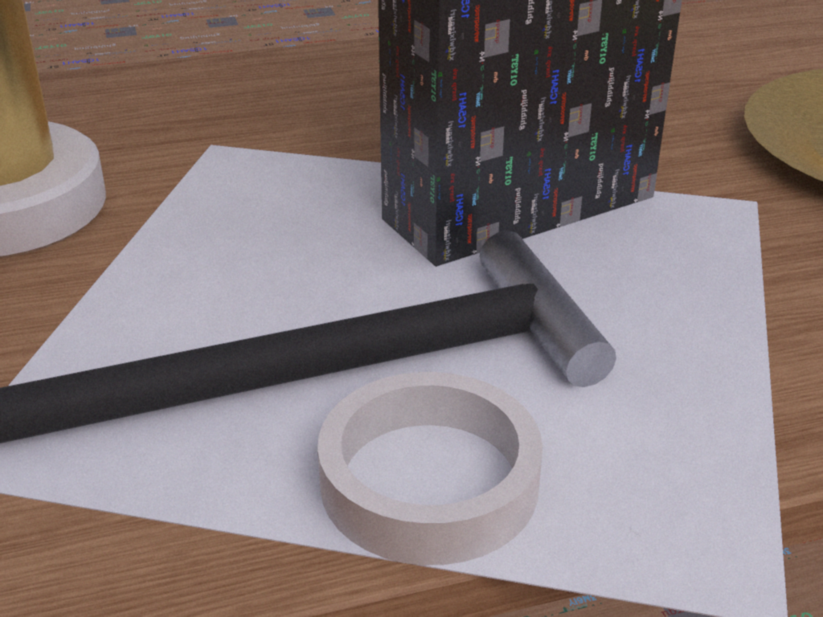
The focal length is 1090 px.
the spot at (628, 81) depth value = 63cm
farther object (the hammer @ (325, 350) | the spot at (500, 530)) = the hammer @ (325, 350)
the spot at (388, 321) depth value = 54cm
more distant of the spot at (487, 234) / the spot at (116, 385) = the spot at (487, 234)
straight-line distance the hammer @ (325, 350) to the spot at (388, 321) = 3cm
